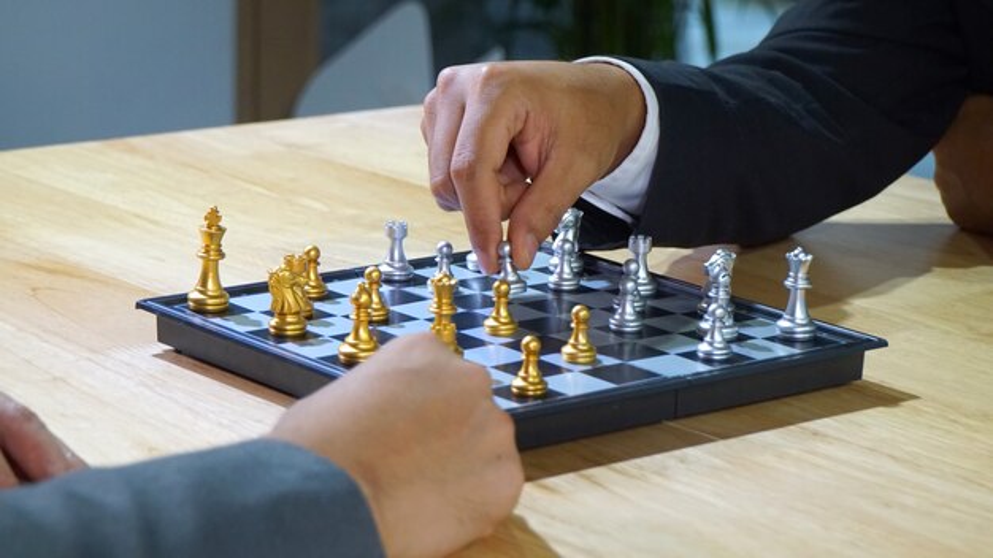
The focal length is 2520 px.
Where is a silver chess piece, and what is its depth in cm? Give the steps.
Location: (798, 298)
Endpoints: (795, 340), (800, 248)
Apparent size = sqrt((800 - 795)^2 + (340 - 248)^2) = 92 px
Actual size ≈ 4.5 cm
Depth = focal length * actual size / apparent size = 2520 * 4.5 / 92 = 123.3 cm
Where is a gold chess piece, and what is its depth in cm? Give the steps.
Location: (210, 268)
Endpoints: (207, 313), (214, 206)
Apparent size = sqrt((214 - 207)^2 + (313 - 206)^2) = 107 px
Actual size ≈ 5.2 cm
Depth = focal length * actual size / apparent size = 2520 * 5.2 / 107 = 122.5 cm
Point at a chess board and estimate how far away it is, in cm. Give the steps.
Location: (576, 392)
Endpoints: (138, 303), (862, 366)
Apparent size = sqrt((862 - 138)^2 + (366 - 303)^2) = 727 px
Actual size ≈ 34.4 cm
Depth = focal length * actual size / apparent size = 2520 * 34.4 / 727 = 119.2 cm
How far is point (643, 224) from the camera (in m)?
1.394
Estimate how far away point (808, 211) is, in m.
1.499
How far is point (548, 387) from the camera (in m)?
1.129
